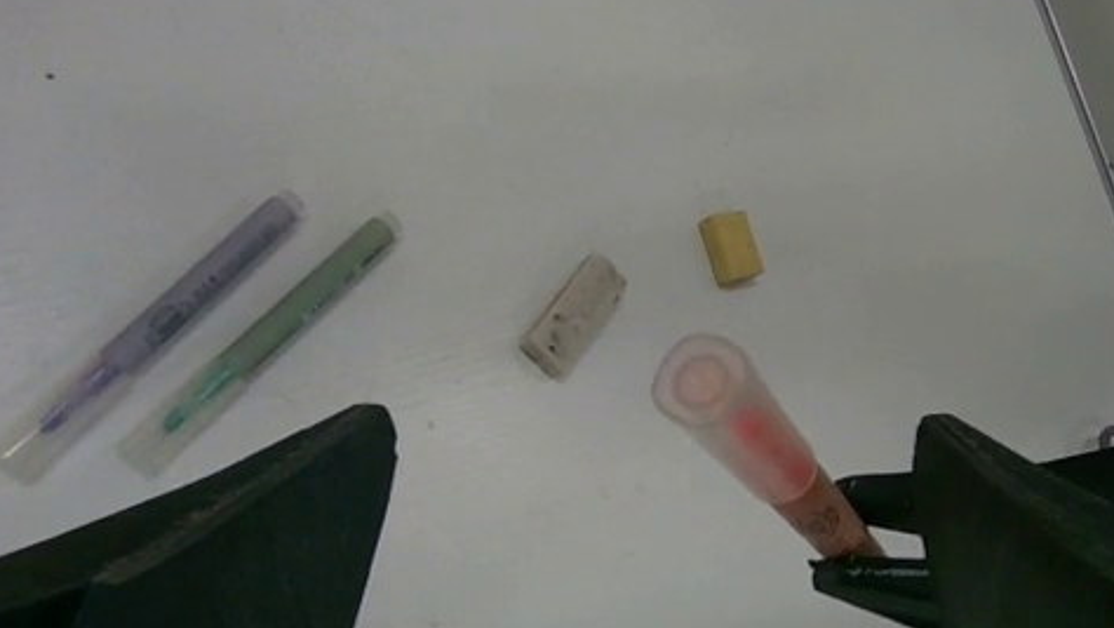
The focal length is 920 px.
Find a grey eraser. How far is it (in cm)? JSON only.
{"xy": [584, 306], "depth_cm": 37.0}
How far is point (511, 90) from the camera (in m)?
0.391
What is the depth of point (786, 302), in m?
0.458
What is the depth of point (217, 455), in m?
0.284
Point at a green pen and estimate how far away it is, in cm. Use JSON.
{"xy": [203, 401], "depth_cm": 28.5}
